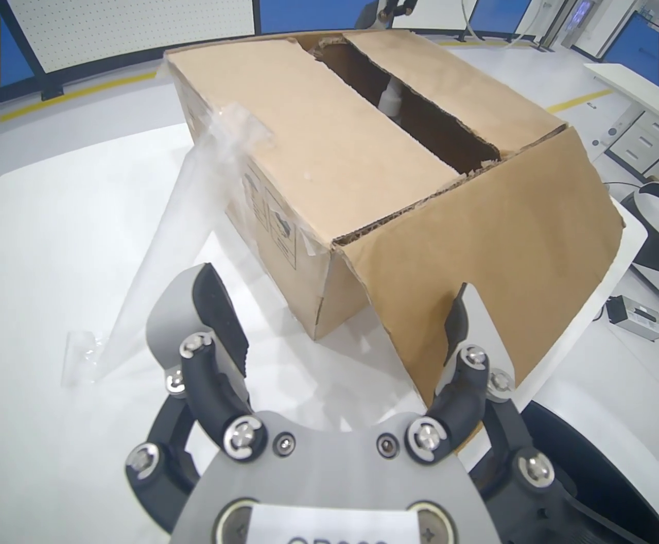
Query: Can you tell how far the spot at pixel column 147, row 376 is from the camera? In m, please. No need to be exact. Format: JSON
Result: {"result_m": 0.21}
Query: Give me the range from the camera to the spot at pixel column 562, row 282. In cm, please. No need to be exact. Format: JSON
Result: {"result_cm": 18}
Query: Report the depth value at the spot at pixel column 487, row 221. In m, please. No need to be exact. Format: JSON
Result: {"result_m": 0.15}
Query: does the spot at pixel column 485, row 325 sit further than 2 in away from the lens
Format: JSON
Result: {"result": true}
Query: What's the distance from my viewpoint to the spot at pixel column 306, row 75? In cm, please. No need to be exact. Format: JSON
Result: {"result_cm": 19}
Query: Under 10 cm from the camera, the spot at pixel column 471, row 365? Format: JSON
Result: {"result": true}
